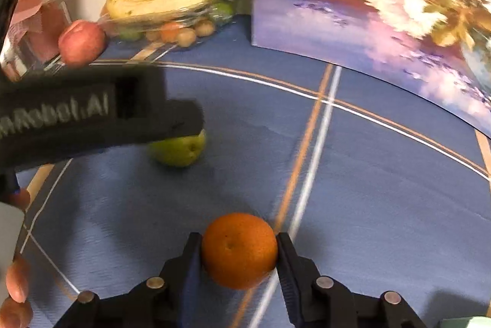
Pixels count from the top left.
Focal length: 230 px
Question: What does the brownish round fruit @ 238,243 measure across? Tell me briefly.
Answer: The brownish round fruit @ 238,243 measures 3.5 cm across.

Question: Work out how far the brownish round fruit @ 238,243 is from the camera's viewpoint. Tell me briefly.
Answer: The brownish round fruit @ 238,243 is at a depth of 10.0 cm.

